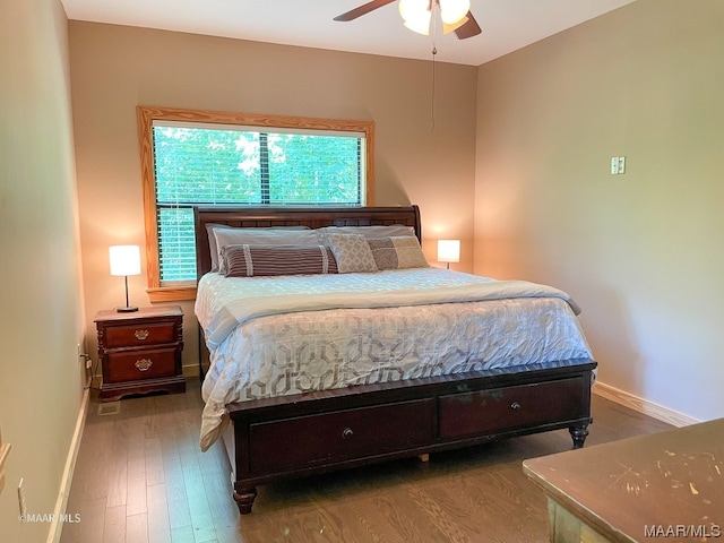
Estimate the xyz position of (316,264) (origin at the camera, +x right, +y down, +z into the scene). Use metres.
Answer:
(-0.32, -0.05, 3.69)

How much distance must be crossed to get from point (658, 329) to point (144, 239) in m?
3.63

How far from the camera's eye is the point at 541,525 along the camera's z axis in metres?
2.12

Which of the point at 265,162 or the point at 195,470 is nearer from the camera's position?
the point at 195,470

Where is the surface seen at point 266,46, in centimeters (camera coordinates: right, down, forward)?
(-76, -178, 414)

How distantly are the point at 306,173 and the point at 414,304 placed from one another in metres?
2.28

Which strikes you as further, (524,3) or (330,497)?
(524,3)

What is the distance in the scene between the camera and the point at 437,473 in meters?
2.56

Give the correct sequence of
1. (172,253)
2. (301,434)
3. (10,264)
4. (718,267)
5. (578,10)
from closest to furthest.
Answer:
(10,264)
(301,434)
(718,267)
(578,10)
(172,253)

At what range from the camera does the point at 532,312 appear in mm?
2680

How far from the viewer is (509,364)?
2.66 m

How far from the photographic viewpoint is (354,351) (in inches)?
93.0

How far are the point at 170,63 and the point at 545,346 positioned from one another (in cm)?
329

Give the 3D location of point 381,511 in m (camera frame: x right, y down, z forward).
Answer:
(0.08, 1.02, 2.23)

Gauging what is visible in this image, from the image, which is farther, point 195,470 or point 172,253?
point 172,253

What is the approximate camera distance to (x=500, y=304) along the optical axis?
2643 millimetres

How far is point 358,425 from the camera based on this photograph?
2.35 metres

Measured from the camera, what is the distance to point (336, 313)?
2377 mm

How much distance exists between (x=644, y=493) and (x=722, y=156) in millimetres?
2739

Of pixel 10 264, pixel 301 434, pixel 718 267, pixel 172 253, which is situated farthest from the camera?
pixel 172 253

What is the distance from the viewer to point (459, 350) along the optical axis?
2545mm

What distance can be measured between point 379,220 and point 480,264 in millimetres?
1175

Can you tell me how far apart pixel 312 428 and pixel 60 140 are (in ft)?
7.11
